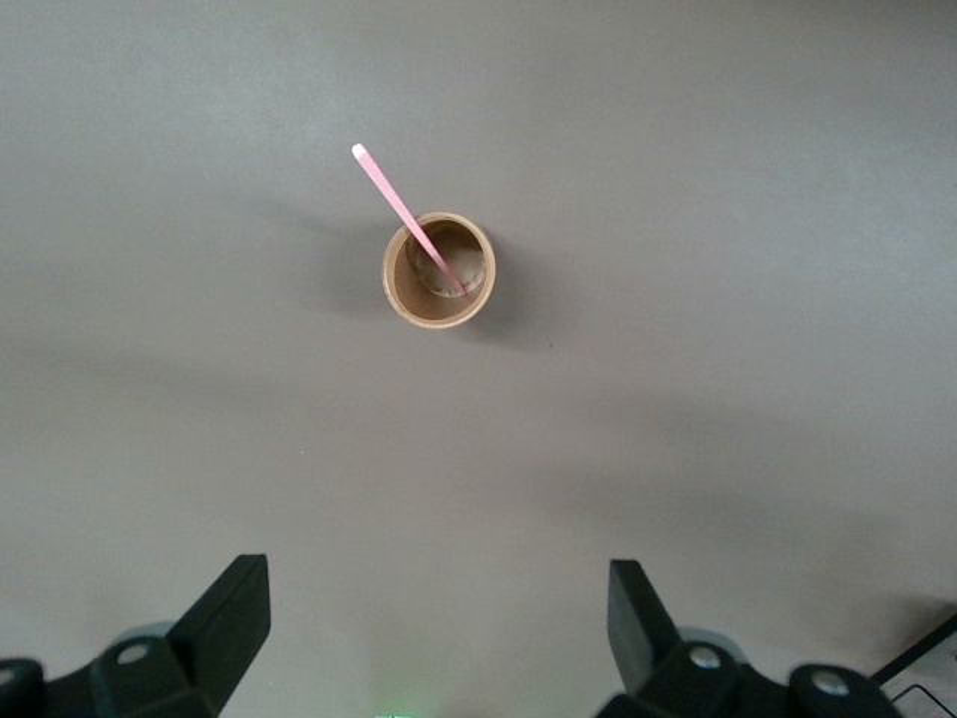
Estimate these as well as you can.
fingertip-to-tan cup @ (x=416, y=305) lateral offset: 3.9 cm to the left
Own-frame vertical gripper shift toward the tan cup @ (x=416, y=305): up
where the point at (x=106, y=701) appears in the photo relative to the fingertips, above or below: below
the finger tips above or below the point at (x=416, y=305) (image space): below
